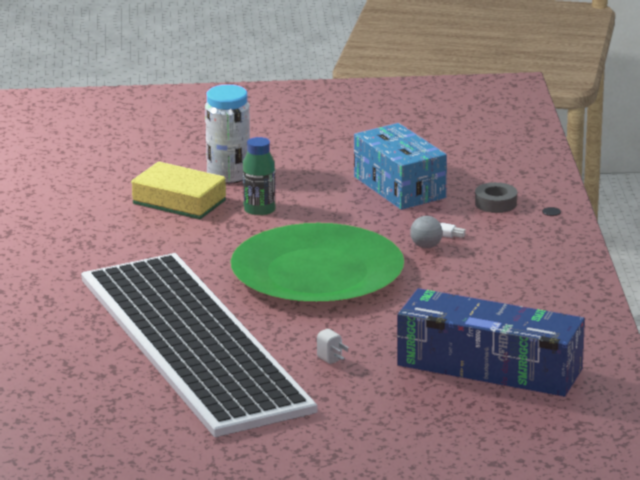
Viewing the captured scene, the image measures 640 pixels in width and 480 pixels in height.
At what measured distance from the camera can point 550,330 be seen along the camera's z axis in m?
3.110

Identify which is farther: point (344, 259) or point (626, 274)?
point (626, 274)

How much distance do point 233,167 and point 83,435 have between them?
0.690 meters

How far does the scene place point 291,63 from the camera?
561.5 cm

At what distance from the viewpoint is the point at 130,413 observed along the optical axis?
10.115ft

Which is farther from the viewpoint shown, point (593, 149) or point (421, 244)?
point (593, 149)

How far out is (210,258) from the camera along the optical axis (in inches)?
135.46

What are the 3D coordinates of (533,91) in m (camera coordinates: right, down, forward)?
(0.317, -0.221, 3.927)

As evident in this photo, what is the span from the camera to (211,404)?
3.069 meters

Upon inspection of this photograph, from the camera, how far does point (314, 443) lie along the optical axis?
118.89 inches

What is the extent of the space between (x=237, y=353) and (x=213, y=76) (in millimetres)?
2429

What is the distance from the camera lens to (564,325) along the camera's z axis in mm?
3121

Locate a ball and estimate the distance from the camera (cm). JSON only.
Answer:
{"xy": [426, 232], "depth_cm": 343.6}

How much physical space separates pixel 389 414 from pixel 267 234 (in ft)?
1.529

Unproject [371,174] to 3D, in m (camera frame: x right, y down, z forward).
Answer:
(0.070, -0.090, 3.616)

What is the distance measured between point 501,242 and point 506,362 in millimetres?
384

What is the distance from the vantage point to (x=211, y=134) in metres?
3.615

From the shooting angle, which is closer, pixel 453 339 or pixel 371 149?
pixel 453 339
